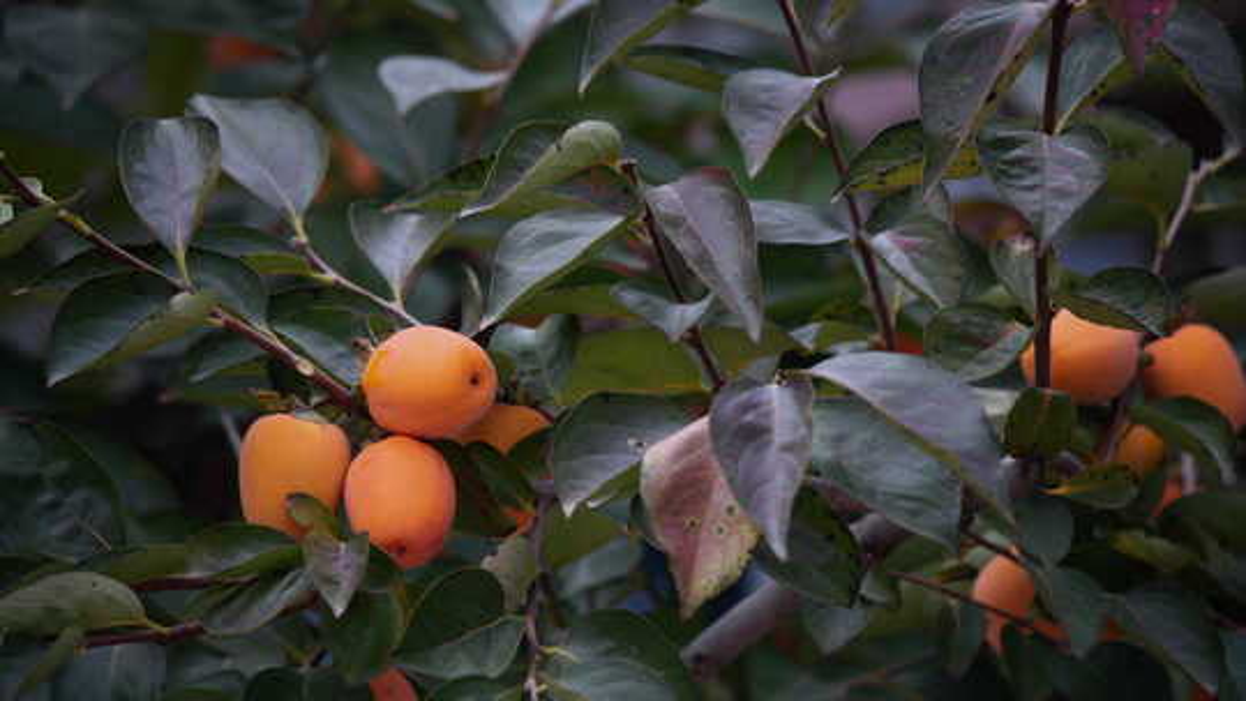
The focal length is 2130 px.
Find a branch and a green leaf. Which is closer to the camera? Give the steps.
Branch: at (771, 607), depth: about 113.2 cm
Green leaf: at (926, 413), depth: about 84.8 cm
Compare the depths: 84.8 < 113.2
Closer: green leaf
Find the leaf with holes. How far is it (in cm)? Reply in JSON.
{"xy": [695, 515], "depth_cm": 88.1}
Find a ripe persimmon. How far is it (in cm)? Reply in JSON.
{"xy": [430, 381], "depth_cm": 95.5}
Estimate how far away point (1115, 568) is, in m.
1.098
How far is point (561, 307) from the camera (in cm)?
107.7
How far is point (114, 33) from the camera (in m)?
1.530
